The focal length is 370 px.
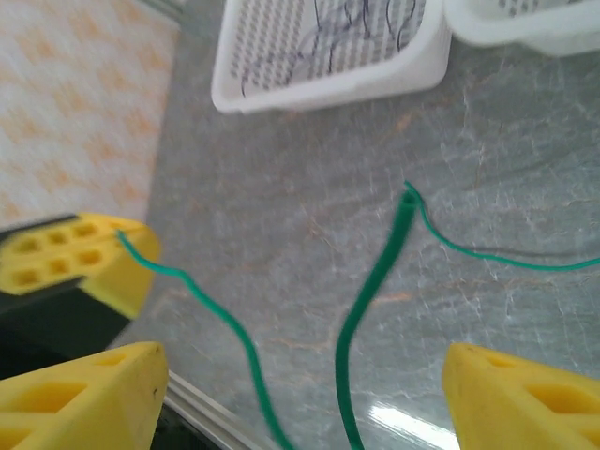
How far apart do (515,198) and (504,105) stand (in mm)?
79

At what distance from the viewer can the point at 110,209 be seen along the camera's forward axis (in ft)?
2.353

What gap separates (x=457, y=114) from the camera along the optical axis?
1.066 ft

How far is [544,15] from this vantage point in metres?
0.192

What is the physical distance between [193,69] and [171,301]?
16.59 inches

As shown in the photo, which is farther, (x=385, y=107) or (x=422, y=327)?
(x=385, y=107)

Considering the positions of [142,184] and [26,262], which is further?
[142,184]

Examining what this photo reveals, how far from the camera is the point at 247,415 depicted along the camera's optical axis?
0.445 metres

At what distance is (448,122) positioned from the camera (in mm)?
329

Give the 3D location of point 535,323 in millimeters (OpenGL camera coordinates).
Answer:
(167, -73, -262)

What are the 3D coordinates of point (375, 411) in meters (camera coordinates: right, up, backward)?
(0.066, -0.174, -0.334)

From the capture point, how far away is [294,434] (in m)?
0.392

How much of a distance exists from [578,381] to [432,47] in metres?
0.230

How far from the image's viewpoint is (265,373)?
43.4 cm

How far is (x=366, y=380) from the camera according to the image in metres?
0.345

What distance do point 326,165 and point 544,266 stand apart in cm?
24.0
